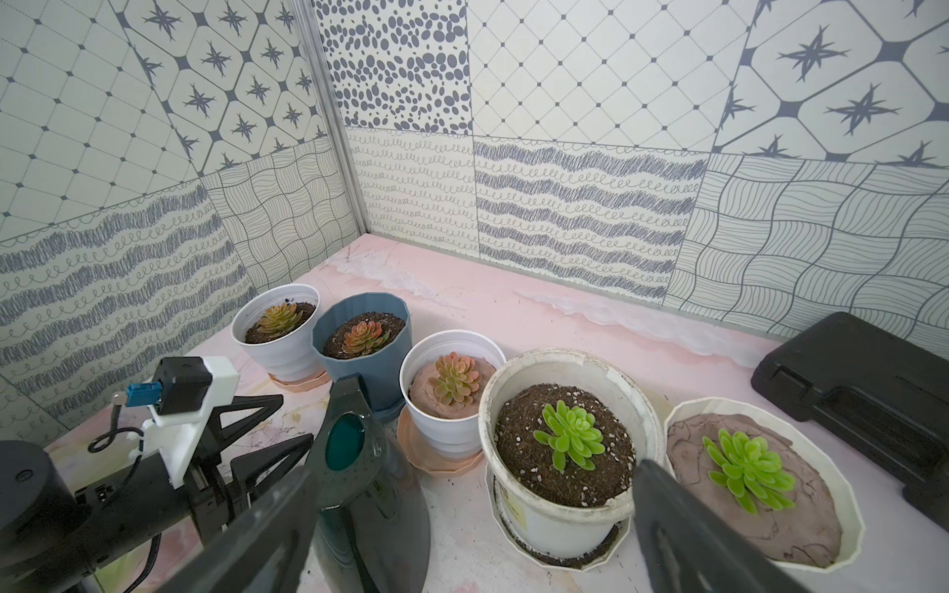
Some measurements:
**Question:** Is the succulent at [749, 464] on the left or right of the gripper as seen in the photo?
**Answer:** right

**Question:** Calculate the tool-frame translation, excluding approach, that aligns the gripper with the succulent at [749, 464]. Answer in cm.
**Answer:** right 23.9 centimetres / down 16.5 centimetres

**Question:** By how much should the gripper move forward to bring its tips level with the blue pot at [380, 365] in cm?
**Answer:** 28.5 centimetres

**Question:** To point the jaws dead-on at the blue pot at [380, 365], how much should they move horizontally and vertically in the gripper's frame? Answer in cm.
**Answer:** left 12.0 centimetres / down 18.9 centimetres

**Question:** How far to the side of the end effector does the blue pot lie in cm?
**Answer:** left 12.0 centimetres

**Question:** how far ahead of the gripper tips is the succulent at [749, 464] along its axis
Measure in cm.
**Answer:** 13.2 centimetres

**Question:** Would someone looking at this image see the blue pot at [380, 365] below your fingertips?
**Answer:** no

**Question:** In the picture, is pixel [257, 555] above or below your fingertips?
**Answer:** below

